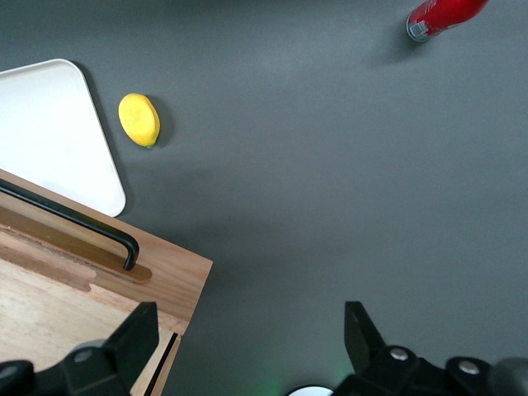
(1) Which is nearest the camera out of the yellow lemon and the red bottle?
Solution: the red bottle
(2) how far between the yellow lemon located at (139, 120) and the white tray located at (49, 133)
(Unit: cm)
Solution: approx. 17.0 cm
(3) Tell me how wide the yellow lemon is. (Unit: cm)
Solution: approx. 5.8 cm
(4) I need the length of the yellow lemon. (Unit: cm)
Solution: approx. 8.5 cm
